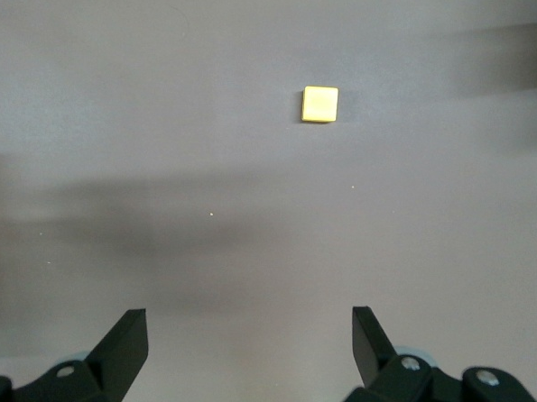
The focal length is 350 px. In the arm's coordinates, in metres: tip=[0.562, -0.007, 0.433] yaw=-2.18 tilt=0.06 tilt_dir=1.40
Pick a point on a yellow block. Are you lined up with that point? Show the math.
Yellow block: at (319, 99)
Going straight down, the gripper lands at: (278, 185)
Error right in the picture ≈ 0.065 m
Error up in the picture ≈ 0.138 m
Picture right, in the arm's axes = (cos(yaw), sin(yaw)) = (cos(-2.18), sin(-2.18)) = (-0.572, -0.820)
Picture up, in the arm's axes = (-sin(yaw), cos(yaw)) = (0.820, -0.572)
Move = error right × picture right + error up × picture up = 0.065 × (-0.572, -0.820) + 0.138 × (0.820, -0.572) = (0.076, -0.132) m
Target = tip + move = (0.562, -0.007) + (0.076, -0.132) = (0.638, -0.139) m
Distance to move = √(0.076² + (-0.132)²) = 0.152 m
Lined up (within 0.02 m)? 0.152 ≥ 0.02, so no
